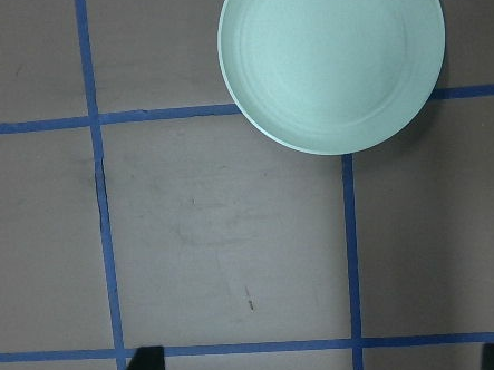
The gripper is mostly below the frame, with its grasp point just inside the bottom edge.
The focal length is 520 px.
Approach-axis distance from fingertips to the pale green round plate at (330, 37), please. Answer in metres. About 0.334m.
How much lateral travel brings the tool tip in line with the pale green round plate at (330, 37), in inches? Roughly 1.3in right for the pale green round plate at (330, 37).
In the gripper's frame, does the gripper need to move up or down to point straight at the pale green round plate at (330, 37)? To aim directly at the pale green round plate at (330, 37), the end effector must shift, in its own frame, up.
